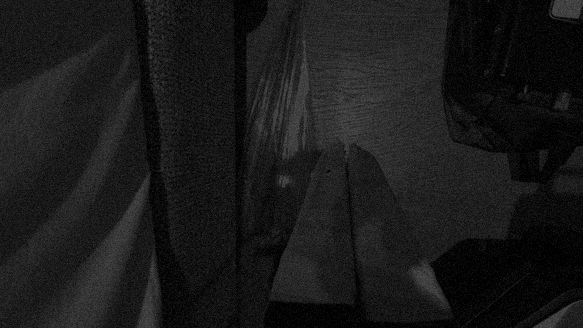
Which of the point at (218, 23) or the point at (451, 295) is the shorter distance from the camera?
The point at (218, 23).
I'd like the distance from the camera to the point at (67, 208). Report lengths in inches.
Approximately 6.3 inches.
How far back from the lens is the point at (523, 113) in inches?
Approximately 16.4 inches.
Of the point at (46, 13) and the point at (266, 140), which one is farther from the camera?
The point at (266, 140).
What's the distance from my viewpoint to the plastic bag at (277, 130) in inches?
Approximately 20.1 inches.
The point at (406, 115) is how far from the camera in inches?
Approximately 21.1 inches.
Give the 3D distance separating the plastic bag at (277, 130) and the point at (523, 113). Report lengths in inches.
Approximately 12.8 inches.
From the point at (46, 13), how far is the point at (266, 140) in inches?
Approximately 14.3 inches.
